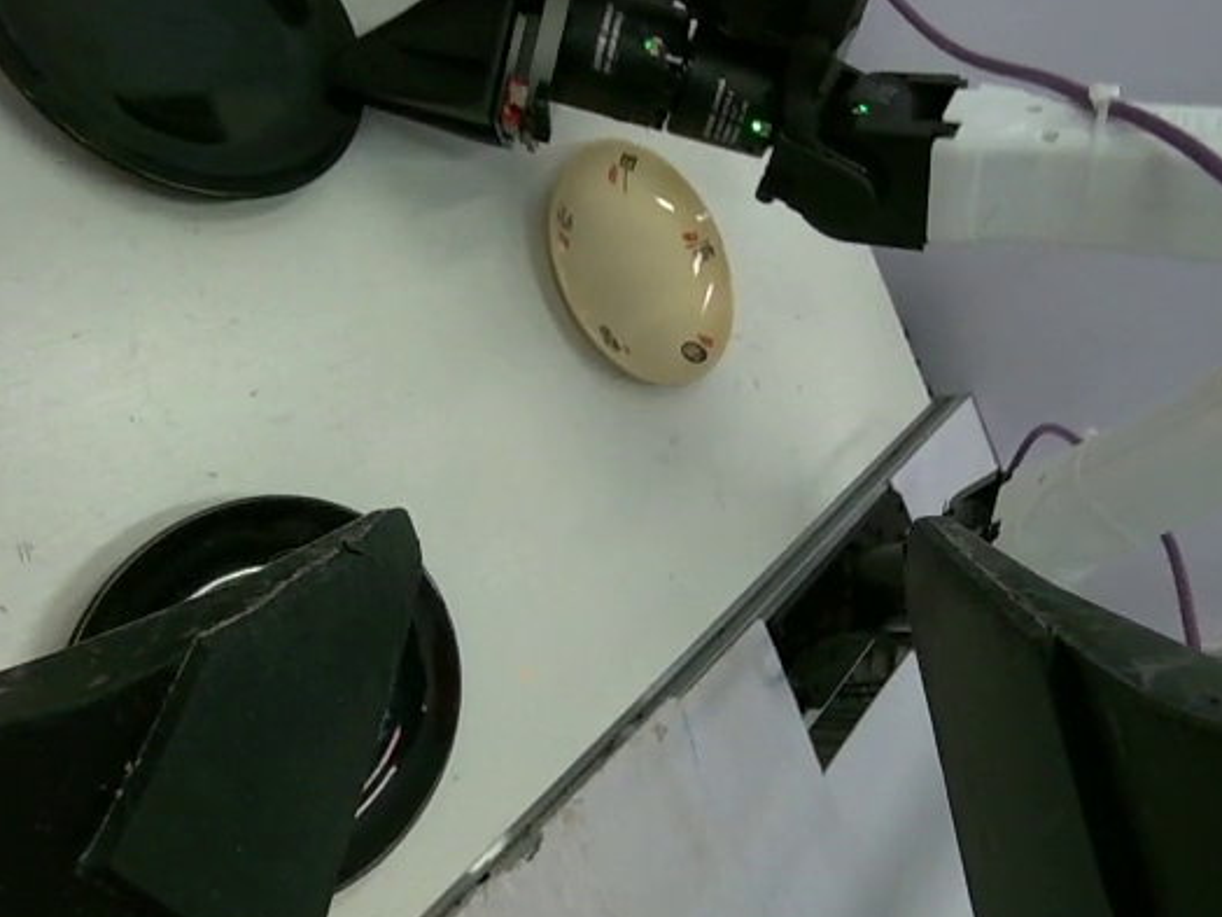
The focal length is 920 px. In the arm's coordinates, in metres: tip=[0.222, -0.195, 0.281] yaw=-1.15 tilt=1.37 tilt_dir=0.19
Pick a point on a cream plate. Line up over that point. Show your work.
Cream plate: pixel (630, 234)
Where the gripper would land: (109, 670)
Error right in the picture ≈ 0.222 m
Error up in the picture ≈ 0.282 m
Picture right, in the arm's axes = (cos(yaw), sin(yaw)) = (cos(-1.15), sin(-1.15)) = (0.408, -0.913)
Picture up, in the arm's axes = (-sin(yaw), cos(yaw)) = (0.913, 0.408)
Move = error right × picture right + error up × picture up = 0.222 × (0.408, -0.913) + 0.282 × (0.913, 0.408) = (0.348, -0.088) m
Goal = tip + move = (0.222, -0.195) + (0.348, -0.088) = (0.570, -0.283) m
Distance to move = √(0.348² + (-0.088)²) = 0.359 m
Lined up already (within 0.02 m)? 0.359 ≥ 0.02, so no
